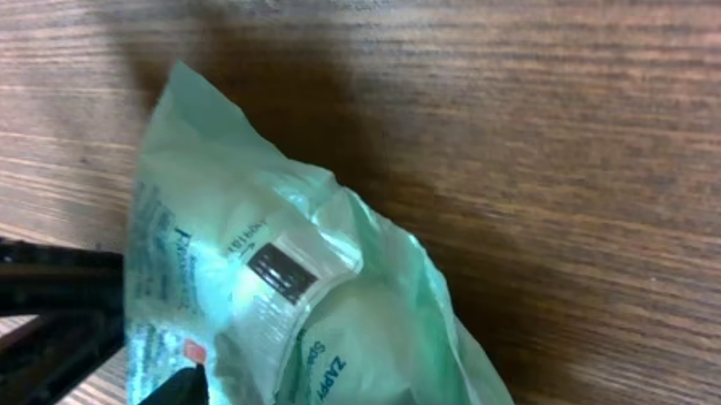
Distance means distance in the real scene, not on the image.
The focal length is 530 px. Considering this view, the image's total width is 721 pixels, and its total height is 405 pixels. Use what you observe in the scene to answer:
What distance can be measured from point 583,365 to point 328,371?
0.046m

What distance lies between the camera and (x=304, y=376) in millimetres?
77

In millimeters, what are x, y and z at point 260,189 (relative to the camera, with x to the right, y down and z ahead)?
(-16, -2, 85)

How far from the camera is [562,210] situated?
8.7 cm

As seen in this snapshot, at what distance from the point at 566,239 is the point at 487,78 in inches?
1.16

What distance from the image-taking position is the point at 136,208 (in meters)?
0.094

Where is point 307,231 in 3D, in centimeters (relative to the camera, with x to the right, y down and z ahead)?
(-0.8, 0.4, 8.0)

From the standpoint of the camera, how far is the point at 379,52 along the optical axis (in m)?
0.096

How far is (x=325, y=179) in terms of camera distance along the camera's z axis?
0.087 m

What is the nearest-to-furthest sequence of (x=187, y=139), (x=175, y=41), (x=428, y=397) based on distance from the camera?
1. (x=428, y=397)
2. (x=187, y=139)
3. (x=175, y=41)

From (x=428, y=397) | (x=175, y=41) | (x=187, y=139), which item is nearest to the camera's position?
(x=428, y=397)

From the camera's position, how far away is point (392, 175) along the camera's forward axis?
10.0cm

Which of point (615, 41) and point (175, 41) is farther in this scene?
point (175, 41)

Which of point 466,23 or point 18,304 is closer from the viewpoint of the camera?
point 466,23

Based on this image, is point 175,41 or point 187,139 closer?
point 187,139

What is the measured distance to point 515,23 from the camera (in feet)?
0.275

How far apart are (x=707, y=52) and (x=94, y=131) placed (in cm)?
13.9

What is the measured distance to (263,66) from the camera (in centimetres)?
10.9

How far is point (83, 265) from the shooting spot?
0.132 m

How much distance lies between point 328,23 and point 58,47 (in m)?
0.089

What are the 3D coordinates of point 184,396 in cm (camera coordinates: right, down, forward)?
(-2.7, 3.0, 7.9)

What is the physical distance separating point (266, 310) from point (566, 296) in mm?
50
